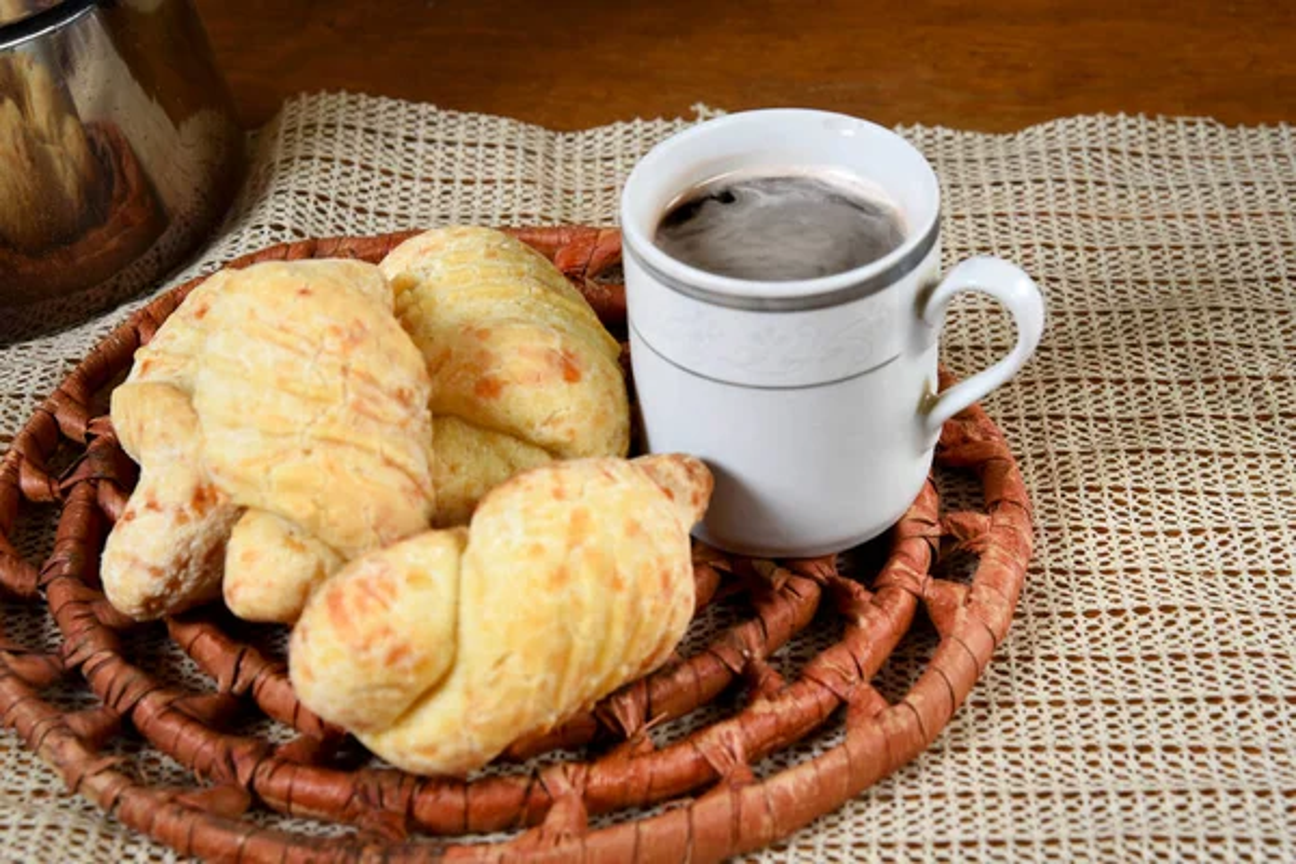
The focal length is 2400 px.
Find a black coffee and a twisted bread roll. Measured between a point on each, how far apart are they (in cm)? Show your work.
Black coffee: at (778, 227), depth ≈ 56.5 cm
Twisted bread roll: at (506, 612), depth ≈ 50.9 cm
Difference across the image ≈ 10.5 cm
Depth difference = 56.5 - 50.9 = 5.6 cm
Total distance = √(difference across the image² + depth difference²) = √(10.5² + 5.6²) = 11.9 cm
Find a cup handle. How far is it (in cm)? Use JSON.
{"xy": [1018, 307], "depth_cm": 54.6}
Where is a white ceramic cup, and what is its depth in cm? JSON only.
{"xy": [802, 344], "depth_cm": 53.3}
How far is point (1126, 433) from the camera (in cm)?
64.2
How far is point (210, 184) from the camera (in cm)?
74.2
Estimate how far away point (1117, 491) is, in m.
0.622
